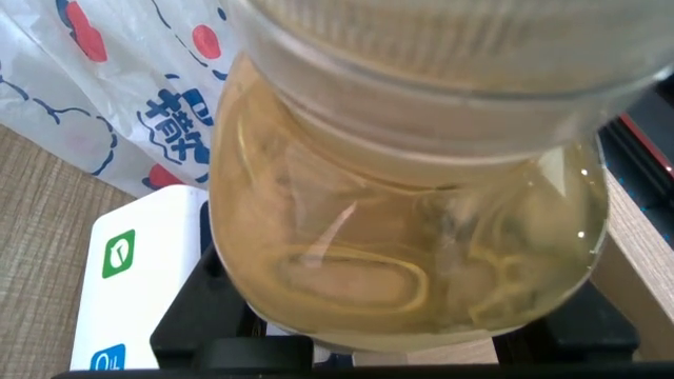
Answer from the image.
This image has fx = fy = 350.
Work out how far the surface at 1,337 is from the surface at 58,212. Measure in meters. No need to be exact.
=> 0.05 meters
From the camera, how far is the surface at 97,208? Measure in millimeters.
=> 160 millimeters
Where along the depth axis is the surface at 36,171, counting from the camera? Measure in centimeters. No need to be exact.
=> 14 centimeters
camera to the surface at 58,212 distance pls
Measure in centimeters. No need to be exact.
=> 14 centimeters
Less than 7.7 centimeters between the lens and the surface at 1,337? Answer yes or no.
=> no
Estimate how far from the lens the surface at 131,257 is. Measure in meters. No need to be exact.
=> 0.13 meters
